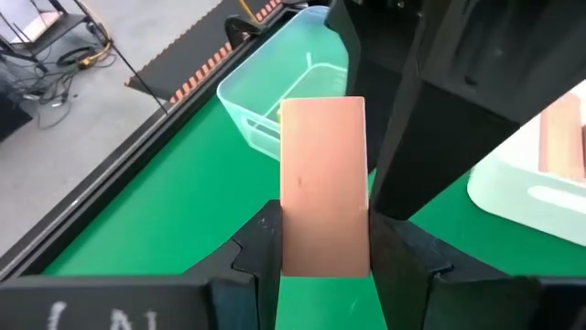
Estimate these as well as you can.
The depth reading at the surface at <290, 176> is 4.0 inches.
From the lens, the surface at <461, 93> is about 2.7 inches away.
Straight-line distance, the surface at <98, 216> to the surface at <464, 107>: 15.3 inches.
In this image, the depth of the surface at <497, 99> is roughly 2.7 inches.
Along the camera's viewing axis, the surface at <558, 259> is 9.7 inches out.
